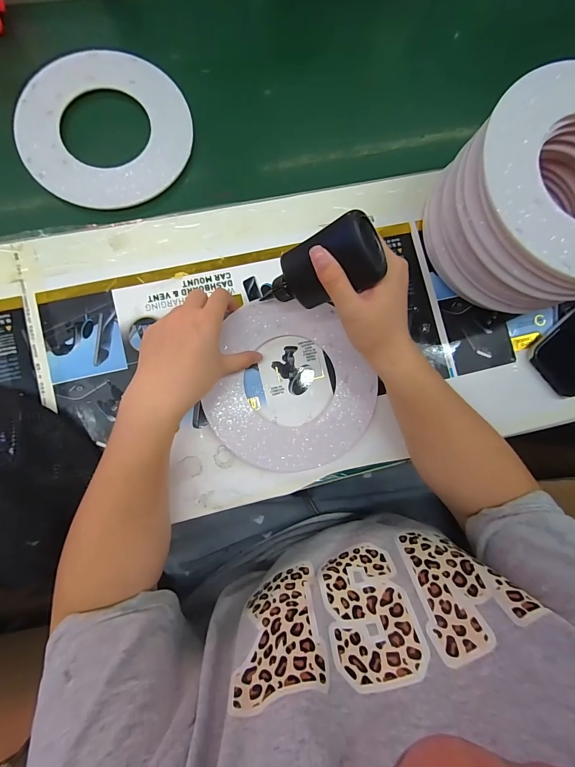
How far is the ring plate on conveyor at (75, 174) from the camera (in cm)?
38.9
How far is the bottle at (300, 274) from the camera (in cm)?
29.6
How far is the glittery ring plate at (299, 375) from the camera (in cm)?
37.2
